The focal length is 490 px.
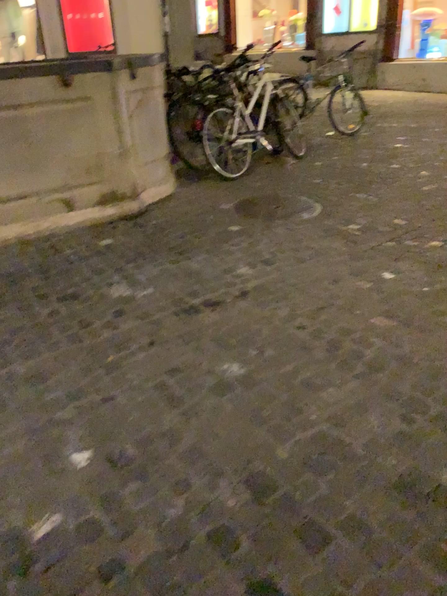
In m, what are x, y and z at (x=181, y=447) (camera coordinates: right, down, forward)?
(-0.14, 0.54, 1.71)

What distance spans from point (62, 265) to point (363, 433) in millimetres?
2117

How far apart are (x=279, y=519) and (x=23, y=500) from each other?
2.60 ft

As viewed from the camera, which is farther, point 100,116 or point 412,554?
point 100,116

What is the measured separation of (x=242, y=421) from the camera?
1.82 metres

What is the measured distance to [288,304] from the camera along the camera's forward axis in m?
2.62

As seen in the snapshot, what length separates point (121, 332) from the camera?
2416 millimetres

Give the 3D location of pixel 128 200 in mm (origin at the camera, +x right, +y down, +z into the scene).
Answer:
(-745, -720, 3896)

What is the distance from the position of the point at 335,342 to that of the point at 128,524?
123cm

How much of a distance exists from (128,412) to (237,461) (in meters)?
0.49

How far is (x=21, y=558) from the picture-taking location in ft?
4.45

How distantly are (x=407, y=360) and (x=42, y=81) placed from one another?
9.29 ft

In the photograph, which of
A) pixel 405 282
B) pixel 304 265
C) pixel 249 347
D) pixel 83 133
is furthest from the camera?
pixel 83 133

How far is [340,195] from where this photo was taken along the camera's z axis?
432 centimetres

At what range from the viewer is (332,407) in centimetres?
187

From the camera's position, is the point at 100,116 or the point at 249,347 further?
the point at 100,116

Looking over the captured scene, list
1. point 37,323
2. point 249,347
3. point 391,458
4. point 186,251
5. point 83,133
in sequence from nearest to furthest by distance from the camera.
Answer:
point 391,458
point 249,347
point 37,323
point 186,251
point 83,133

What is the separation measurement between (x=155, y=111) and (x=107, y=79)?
783 mm

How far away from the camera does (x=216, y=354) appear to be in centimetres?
223

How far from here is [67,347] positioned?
233 centimetres

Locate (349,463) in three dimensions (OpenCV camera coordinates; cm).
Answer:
(41, 56, 161)

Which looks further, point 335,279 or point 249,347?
point 335,279

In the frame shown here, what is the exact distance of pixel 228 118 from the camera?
491cm
